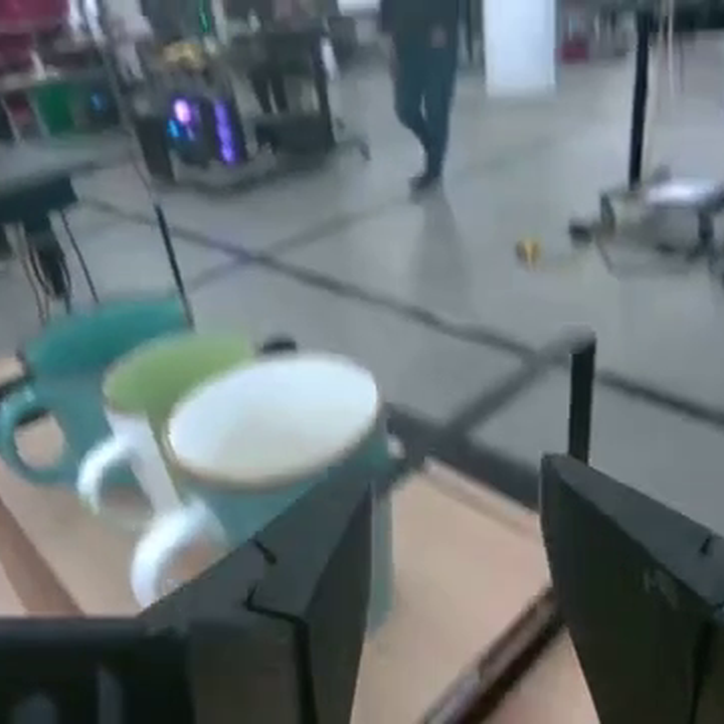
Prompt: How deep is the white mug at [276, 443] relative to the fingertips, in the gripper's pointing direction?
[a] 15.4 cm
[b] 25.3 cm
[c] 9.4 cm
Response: a

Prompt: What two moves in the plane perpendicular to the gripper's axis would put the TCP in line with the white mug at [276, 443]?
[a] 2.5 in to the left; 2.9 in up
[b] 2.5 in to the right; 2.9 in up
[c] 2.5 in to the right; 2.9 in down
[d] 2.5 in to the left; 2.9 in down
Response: d

